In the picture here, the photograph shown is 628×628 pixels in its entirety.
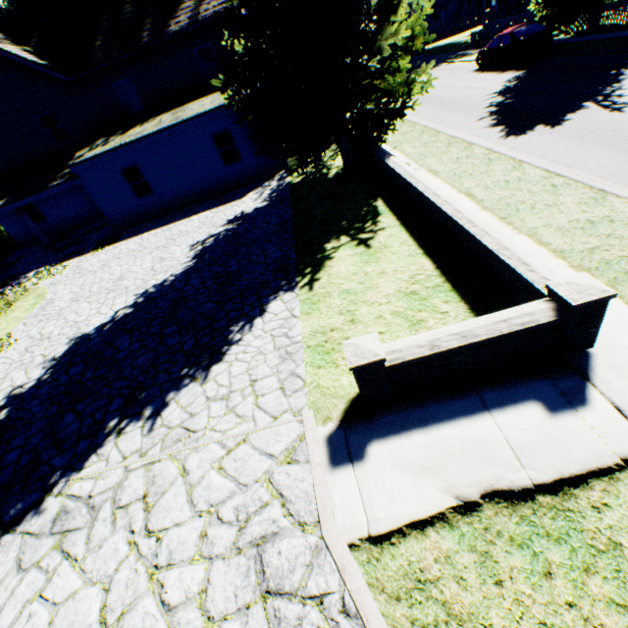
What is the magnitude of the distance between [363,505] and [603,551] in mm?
1982

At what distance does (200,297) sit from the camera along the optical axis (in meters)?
8.23

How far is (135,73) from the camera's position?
1733 centimetres

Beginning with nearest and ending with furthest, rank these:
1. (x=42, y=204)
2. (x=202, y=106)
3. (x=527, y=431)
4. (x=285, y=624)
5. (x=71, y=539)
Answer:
(x=285, y=624) → (x=527, y=431) → (x=71, y=539) → (x=202, y=106) → (x=42, y=204)

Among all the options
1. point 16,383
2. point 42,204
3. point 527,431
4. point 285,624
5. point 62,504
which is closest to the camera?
point 285,624

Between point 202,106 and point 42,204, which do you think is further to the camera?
point 42,204

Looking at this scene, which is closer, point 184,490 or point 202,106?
point 184,490

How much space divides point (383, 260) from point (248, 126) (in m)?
6.56

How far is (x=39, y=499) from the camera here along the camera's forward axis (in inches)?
188

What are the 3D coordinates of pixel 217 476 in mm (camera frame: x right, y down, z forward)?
(-1283, 2156, 4168)

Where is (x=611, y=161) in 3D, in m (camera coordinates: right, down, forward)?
(6.83, -3.50, 7.20)

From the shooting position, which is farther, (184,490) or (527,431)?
(184,490)

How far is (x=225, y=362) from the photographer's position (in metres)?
5.93

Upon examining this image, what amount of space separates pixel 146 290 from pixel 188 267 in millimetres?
1438

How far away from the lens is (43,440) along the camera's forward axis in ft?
19.1

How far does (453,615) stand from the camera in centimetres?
252

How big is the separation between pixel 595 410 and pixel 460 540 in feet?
6.57

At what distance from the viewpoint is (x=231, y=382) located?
18.0 ft

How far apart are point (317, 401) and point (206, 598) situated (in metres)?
2.42

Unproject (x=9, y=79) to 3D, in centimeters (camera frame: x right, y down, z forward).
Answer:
(-1653, -1269, 1703)

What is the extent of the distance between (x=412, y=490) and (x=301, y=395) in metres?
2.02

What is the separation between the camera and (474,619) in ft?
8.11

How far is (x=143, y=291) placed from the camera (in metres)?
9.66
